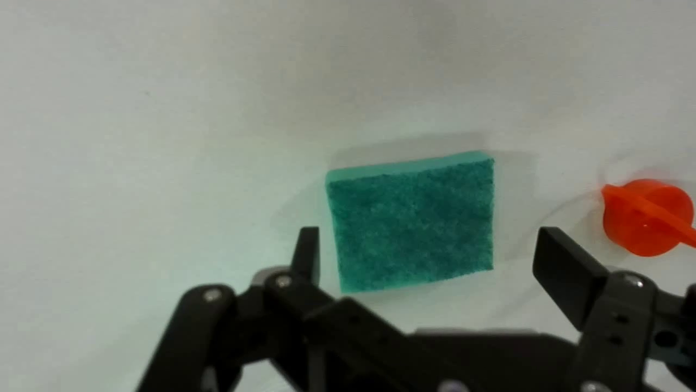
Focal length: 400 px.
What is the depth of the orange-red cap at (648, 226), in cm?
22.3
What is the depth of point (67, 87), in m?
0.182
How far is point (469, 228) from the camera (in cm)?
19.7
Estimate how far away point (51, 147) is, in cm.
19.0
